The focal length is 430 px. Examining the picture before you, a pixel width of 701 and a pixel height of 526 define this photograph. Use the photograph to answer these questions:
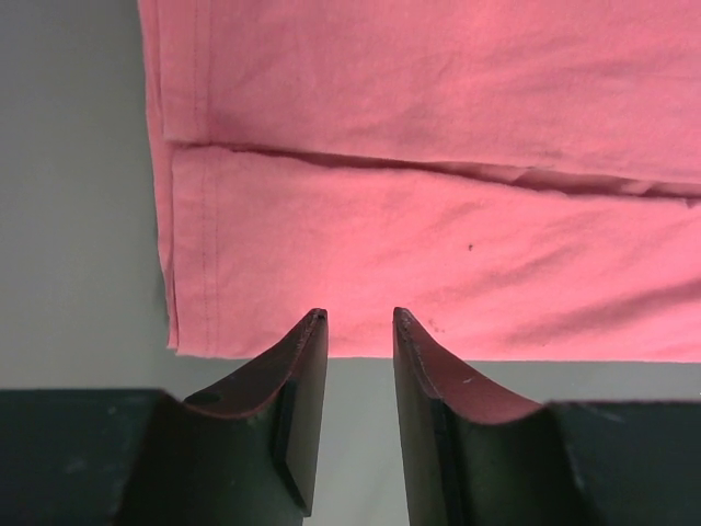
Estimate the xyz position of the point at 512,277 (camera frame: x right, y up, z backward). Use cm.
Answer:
(9.3, -0.8, -25.4)

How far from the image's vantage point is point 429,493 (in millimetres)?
69

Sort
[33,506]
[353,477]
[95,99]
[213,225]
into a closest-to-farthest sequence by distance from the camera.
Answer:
[33,506], [95,99], [213,225], [353,477]

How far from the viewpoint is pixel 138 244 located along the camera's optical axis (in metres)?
0.22

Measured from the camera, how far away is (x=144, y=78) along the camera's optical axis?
18.8 cm

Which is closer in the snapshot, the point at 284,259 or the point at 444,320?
the point at 284,259

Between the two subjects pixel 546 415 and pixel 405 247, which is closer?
pixel 546 415

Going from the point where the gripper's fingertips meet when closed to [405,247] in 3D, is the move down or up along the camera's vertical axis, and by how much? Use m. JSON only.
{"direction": "up", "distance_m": 0.028}

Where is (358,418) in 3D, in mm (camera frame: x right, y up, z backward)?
(2, -107, -298)

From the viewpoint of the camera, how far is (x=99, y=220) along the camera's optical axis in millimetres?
216

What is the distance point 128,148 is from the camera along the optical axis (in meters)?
0.20

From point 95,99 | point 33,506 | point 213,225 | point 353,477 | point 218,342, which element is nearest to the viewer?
point 33,506

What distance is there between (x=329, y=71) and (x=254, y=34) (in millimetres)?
35

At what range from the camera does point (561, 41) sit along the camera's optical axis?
0.19 metres

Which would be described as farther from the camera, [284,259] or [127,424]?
[284,259]

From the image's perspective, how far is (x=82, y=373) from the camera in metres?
0.26

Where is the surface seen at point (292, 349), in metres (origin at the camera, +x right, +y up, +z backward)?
(-0.015, -0.021, -0.104)

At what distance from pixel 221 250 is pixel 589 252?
0.694ft

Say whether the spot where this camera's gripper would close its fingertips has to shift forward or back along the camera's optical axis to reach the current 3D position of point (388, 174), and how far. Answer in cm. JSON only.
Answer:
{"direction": "forward", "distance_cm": 6.7}

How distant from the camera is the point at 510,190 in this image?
0.744 ft

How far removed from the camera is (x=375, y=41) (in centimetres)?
19.0

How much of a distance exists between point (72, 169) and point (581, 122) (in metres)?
0.25

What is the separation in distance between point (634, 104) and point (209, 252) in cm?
23.1

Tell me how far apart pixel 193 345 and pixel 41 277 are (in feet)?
0.29

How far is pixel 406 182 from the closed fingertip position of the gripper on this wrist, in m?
0.10

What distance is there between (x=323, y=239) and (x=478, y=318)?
0.11 m

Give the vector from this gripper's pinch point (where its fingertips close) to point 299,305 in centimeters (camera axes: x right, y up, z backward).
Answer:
(-3.3, -0.5, -9.7)
